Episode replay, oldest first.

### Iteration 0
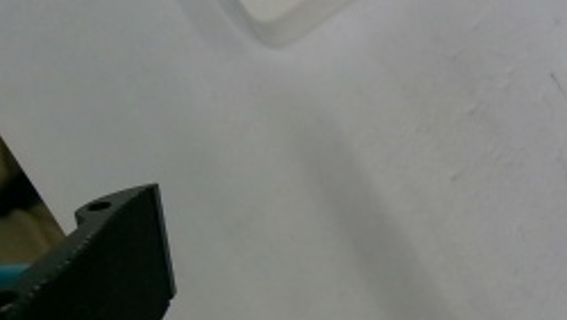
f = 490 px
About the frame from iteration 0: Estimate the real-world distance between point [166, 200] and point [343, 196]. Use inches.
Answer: 3.3 in

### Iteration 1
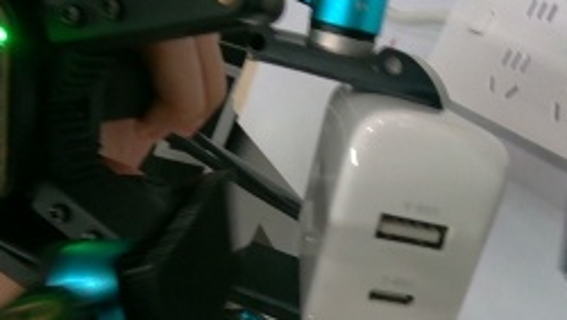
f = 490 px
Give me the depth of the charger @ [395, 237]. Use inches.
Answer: 2.6 in
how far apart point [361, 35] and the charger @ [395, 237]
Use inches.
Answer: 1.4 in
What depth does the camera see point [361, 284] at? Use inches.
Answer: 2.7 in

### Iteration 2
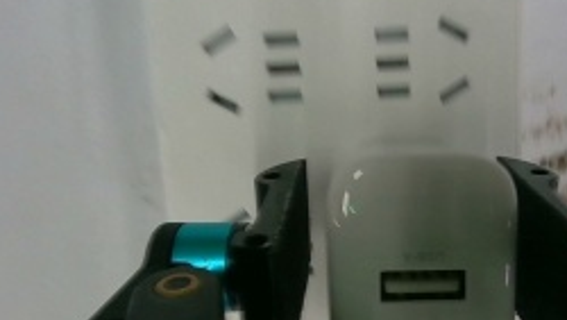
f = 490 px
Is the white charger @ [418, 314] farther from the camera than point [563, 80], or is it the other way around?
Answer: point [563, 80]
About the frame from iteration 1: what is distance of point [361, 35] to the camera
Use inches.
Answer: 3.3 in
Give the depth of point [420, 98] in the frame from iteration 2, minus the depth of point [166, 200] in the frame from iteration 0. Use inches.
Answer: -5.2 in
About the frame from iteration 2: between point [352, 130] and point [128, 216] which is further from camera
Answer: point [128, 216]
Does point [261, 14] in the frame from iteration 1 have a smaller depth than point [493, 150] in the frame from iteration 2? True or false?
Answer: true
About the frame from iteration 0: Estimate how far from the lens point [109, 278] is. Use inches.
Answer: 3.2 in
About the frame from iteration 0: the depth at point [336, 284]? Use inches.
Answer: 8.9 in
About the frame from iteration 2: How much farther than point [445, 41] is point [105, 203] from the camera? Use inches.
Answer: 1.7 in
